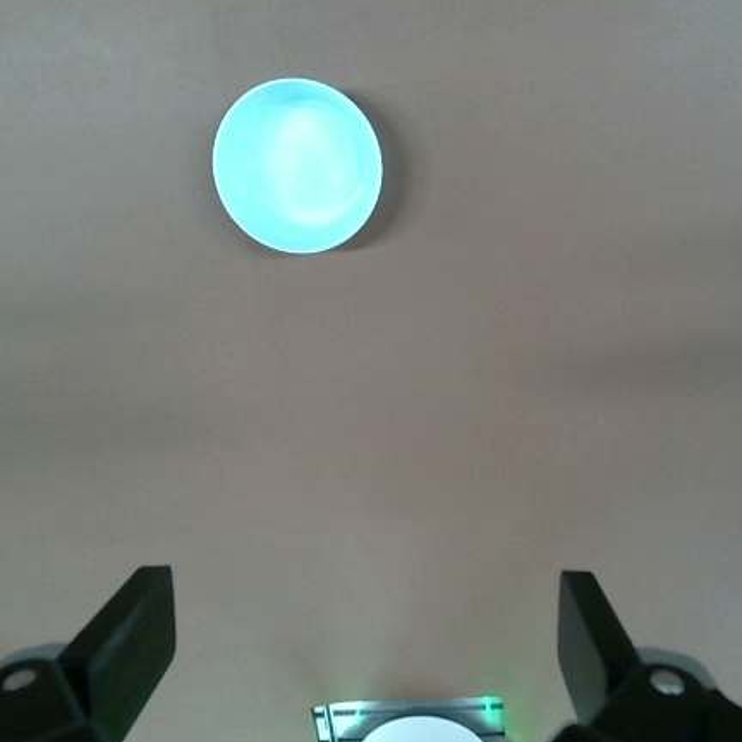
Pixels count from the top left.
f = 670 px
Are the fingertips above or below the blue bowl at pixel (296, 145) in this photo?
below
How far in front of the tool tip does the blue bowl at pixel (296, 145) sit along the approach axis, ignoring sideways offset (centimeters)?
35.7
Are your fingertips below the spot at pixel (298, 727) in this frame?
no
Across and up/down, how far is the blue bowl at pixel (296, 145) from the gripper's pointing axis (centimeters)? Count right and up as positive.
[-7.6, 16.9]
